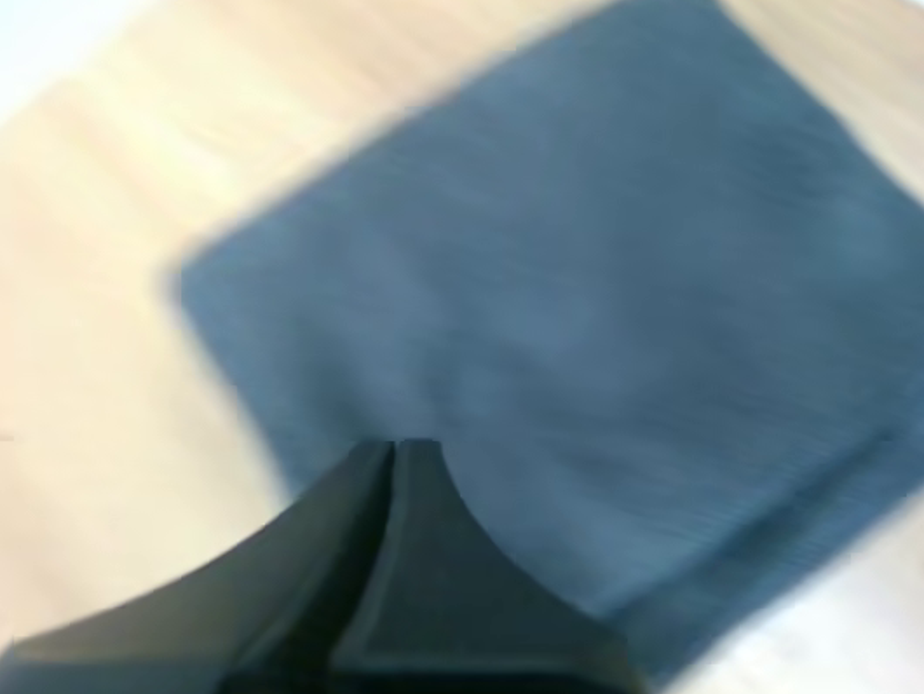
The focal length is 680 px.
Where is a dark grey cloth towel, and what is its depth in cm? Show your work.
Pixel: (687, 344)
Edges: (442, 102), (796, 580)
Size in the image = sqrt((796 - 442)^2 + (580 - 102)^2) = 595 px
Physical size: about 19.6 cm
Distance from the camera = focal length * physical size / size in the image = 680 * 19.6 / 595 = 22.4 cm
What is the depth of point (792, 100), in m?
0.235
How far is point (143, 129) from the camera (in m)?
0.277
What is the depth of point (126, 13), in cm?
29.4
